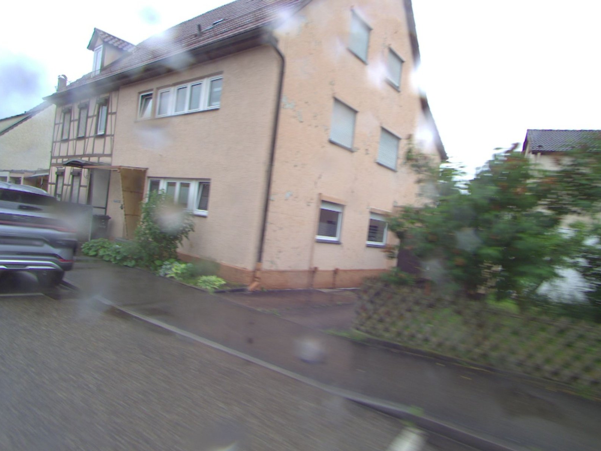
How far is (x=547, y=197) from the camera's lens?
4885 mm

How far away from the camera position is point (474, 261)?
509 cm

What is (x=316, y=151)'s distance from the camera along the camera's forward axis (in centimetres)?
1002

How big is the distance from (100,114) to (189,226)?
8.58 metres

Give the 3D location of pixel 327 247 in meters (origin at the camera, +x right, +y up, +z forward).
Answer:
(0.80, -0.63, 10.80)

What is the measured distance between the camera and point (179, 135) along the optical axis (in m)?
11.1

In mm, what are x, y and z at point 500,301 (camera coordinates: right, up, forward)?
(3121, -1143, 5622)

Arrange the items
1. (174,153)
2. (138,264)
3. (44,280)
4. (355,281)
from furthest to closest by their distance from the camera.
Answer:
(355,281) → (174,153) → (138,264) → (44,280)

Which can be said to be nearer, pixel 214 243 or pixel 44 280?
pixel 44 280

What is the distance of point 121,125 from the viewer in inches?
539

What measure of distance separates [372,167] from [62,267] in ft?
29.8

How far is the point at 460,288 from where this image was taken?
16.8ft

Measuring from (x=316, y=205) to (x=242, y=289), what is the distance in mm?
3169

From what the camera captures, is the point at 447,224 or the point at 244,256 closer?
the point at 447,224

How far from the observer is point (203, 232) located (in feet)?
32.8

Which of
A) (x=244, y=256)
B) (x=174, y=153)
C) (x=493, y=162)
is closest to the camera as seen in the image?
(x=493, y=162)

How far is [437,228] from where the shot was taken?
587 cm

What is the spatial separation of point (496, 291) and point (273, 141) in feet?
18.4

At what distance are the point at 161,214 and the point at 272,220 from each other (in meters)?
2.68

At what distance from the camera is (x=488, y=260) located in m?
4.58

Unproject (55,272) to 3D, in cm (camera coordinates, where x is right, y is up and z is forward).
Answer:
(-388, -73, 604)

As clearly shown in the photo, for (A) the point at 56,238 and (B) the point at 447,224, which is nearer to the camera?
(B) the point at 447,224

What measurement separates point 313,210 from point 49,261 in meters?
6.09
